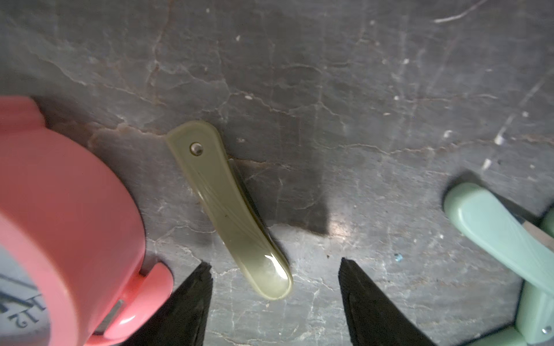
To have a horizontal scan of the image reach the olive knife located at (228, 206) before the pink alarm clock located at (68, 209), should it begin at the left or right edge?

Right

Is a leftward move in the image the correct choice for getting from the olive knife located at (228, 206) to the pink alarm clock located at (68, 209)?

Yes

